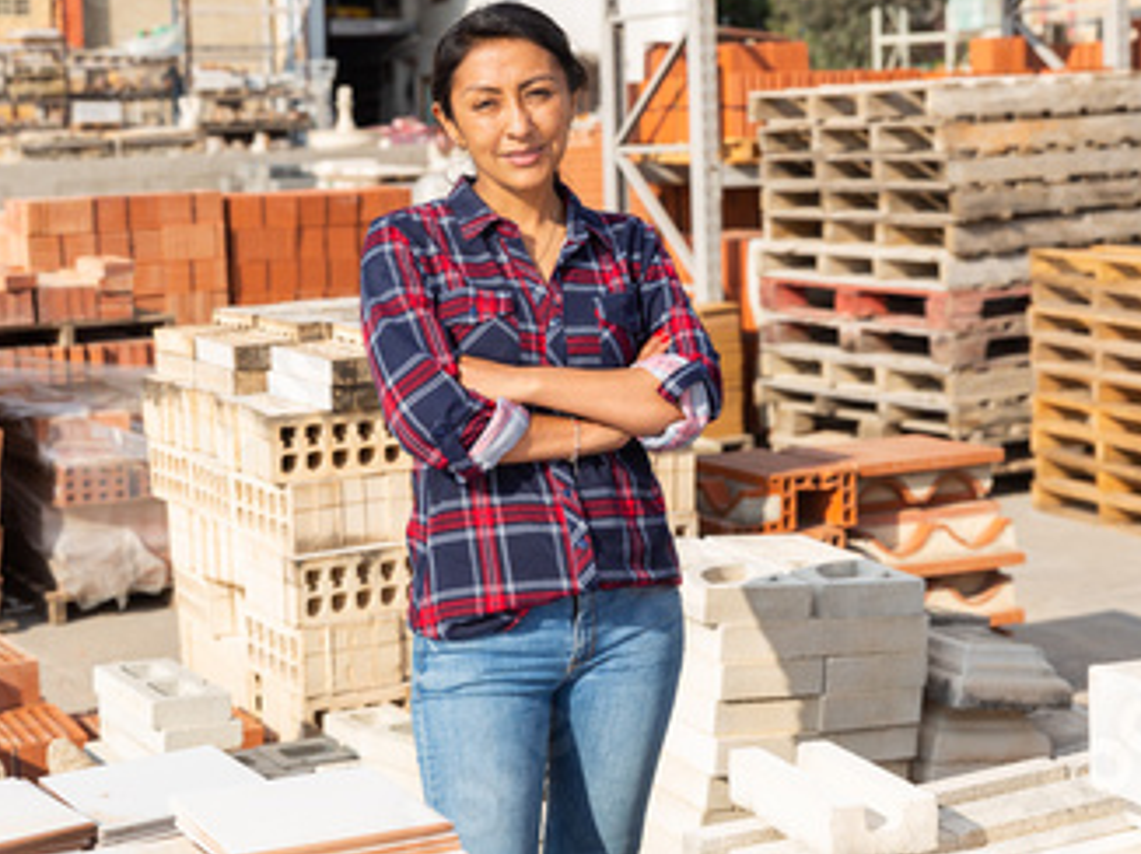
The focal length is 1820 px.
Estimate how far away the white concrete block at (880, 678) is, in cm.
553.9
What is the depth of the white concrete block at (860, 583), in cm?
555.1
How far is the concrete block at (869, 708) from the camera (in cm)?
555.5
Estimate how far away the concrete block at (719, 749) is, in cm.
537.7
